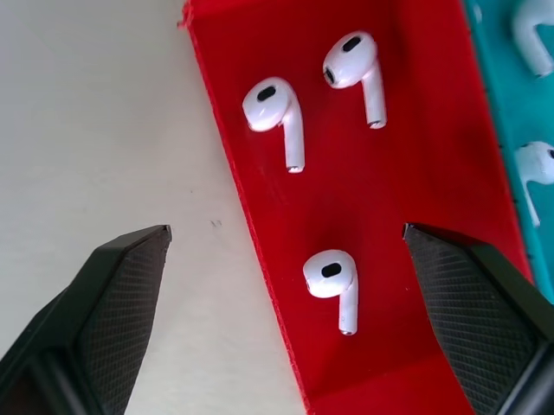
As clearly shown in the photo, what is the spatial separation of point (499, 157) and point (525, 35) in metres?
0.069

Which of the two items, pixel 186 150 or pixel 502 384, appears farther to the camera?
pixel 186 150

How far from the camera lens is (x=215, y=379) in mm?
134

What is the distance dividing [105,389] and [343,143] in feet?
0.363

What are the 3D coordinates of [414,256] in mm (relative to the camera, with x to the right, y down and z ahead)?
(41, 15, 98)

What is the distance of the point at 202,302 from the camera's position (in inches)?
5.21

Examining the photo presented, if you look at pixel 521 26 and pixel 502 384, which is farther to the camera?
pixel 521 26

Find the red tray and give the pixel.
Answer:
(433,173)

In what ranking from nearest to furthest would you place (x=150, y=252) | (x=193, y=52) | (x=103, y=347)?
(x=103, y=347)
(x=150, y=252)
(x=193, y=52)

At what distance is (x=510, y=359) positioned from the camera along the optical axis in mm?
61

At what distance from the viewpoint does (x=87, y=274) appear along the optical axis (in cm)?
6.7

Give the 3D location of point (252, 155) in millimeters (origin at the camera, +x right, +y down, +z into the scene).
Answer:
(-8, -20, 134)

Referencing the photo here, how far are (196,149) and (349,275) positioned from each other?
0.247 ft

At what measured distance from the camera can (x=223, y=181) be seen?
136 millimetres

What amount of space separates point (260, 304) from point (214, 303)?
0.018 meters

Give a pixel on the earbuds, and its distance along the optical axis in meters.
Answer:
(332, 277), 0.119 meters

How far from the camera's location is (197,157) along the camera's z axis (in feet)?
0.443

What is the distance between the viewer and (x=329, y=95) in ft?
0.445

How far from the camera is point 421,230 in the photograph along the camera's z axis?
0.093 m
